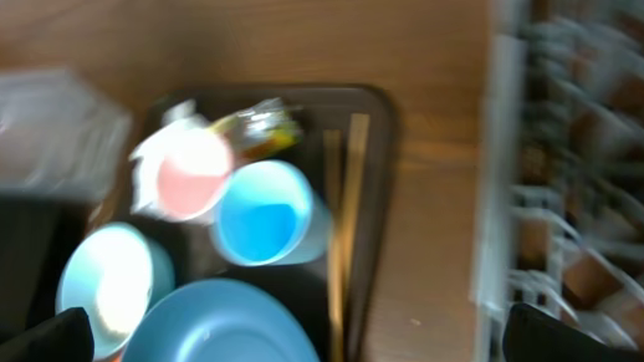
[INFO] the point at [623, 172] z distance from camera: 28 cm
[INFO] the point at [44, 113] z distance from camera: 56 cm
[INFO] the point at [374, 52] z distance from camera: 40 cm
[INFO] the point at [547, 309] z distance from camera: 27 cm
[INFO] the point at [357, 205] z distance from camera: 35 cm
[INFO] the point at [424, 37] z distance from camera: 38 cm
